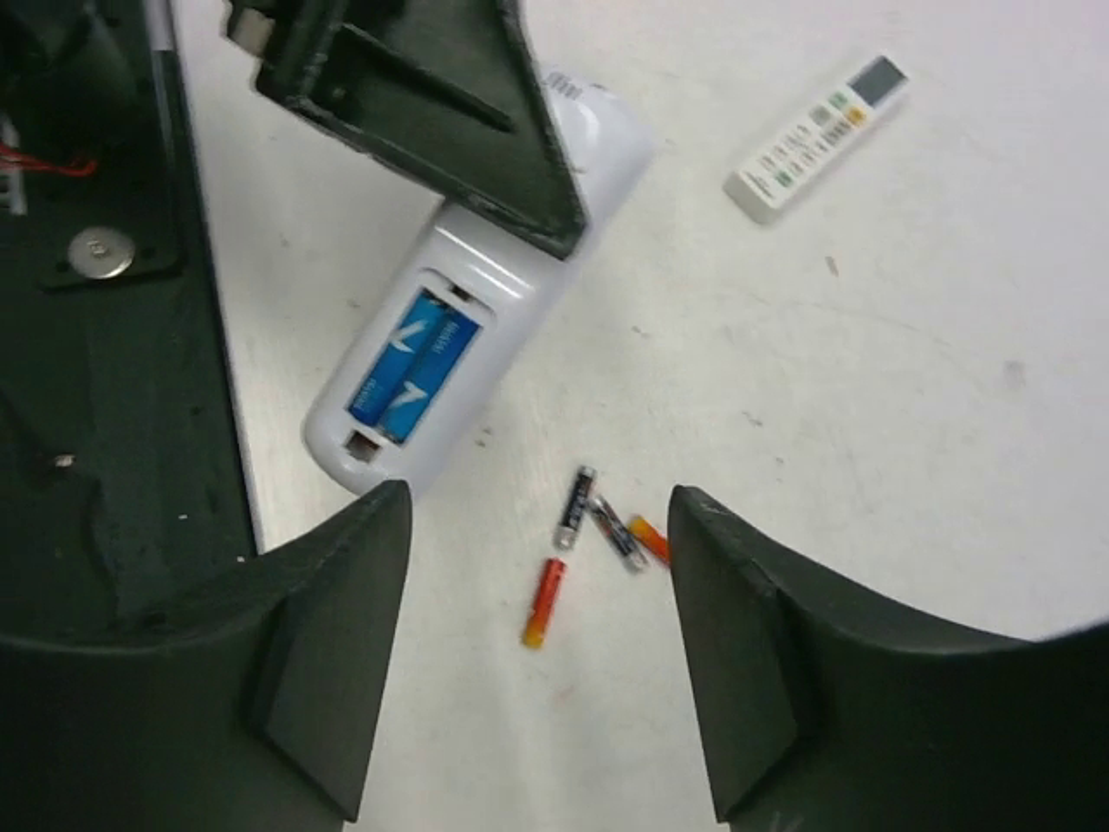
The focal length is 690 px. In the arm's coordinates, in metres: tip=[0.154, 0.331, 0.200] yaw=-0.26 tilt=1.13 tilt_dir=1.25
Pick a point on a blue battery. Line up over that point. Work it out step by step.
Blue battery: pixel (421, 321)
Spot straight below the gripper: (489, 553)
Offset right in the picture ~ -0.029 m
Offset up in the picture ~ 0.056 m
Picture right, in the arm's axes = (cos(yaw), sin(yaw)) = (cos(-0.26), sin(-0.26)) = (0.966, -0.257)
Picture up, in the arm's axes = (-sin(yaw), cos(yaw)) = (0.257, 0.966)
Move = offset right * picture right + offset up * picture up = -0.029 * (0.966, -0.257) + 0.056 * (0.257, 0.966) = (-0.014, 0.062) m
Goal = tip + move = (0.154, 0.331) + (-0.014, 0.062) = (0.140, 0.393) m
Length of the move = sqrt((-0.014)**2 + 0.062**2) = 0.064 m
Lined up before the move (within 0.02 m)? 0.064 >= 0.02, so no
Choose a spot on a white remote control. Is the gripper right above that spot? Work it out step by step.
White remote control: pixel (844, 111)
Spot straight below the gripper: (489, 553)
Offset right in the picture ~ 0.208 m
Offset up in the picture ~ 0.265 m
Picture right, in the arm's axes = (cos(yaw), sin(yaw)) = (cos(-0.26), sin(-0.26)) = (0.966, -0.257)
Picture up, in the arm's axes = (-sin(yaw), cos(yaw)) = (0.257, 0.966)
Move = offset right * picture right + offset up * picture up = 0.208 * (0.966, -0.257) + 0.265 * (0.257, 0.966) = (0.269, 0.203) m
Goal = tip + move = (0.154, 0.331) + (0.269, 0.203) = (0.423, 0.534) m
Length of the move = sqrt(0.269**2 + 0.203**2) = 0.337 m
Lined up (within 0.02 m)? 0.337 >= 0.02, so no
